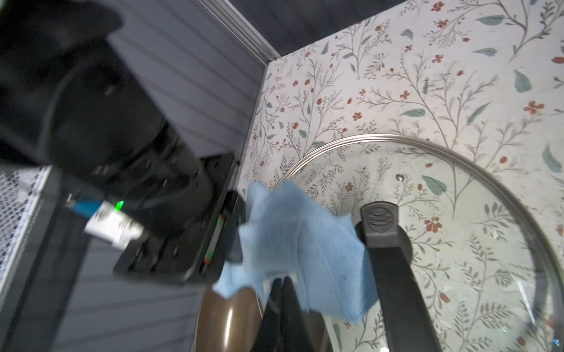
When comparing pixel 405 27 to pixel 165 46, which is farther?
pixel 165 46

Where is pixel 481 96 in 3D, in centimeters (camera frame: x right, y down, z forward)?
(26.2, -9.7, 25.9)

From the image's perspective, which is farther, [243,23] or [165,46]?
[243,23]

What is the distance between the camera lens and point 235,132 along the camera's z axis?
600 mm

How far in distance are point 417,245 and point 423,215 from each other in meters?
0.038

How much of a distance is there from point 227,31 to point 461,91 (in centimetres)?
56.0

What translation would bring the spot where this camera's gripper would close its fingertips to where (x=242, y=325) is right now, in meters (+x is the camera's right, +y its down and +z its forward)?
(-0.082, 0.235, 0.304)

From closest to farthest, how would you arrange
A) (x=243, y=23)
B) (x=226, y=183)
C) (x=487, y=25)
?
(x=226, y=183), (x=487, y=25), (x=243, y=23)

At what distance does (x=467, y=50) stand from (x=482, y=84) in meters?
0.058

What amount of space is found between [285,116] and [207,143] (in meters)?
0.222

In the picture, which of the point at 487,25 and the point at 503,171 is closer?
the point at 503,171

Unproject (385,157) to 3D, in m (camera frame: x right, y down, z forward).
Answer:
(0.167, -0.028, 0.318)

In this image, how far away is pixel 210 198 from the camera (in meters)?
0.148

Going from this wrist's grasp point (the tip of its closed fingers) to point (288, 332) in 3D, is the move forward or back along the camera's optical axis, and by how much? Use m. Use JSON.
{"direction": "back", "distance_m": 0.031}

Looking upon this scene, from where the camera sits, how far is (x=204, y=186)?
14.0 centimetres

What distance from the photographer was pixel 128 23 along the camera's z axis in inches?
15.79

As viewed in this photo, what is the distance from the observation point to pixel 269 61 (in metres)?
0.645

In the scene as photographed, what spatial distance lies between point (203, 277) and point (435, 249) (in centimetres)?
27.7

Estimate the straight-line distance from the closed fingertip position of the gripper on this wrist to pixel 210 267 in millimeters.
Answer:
62

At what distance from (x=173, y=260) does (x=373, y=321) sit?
28.2cm

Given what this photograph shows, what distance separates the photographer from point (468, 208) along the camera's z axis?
241mm

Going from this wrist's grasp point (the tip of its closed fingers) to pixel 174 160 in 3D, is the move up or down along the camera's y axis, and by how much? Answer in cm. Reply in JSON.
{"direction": "up", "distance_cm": 5.9}

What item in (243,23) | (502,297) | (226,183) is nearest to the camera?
(226,183)

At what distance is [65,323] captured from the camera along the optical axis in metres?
0.371

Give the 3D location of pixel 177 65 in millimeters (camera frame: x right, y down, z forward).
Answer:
(-250, -247, 471)

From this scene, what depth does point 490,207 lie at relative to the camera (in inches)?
8.99

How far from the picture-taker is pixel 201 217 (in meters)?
0.143
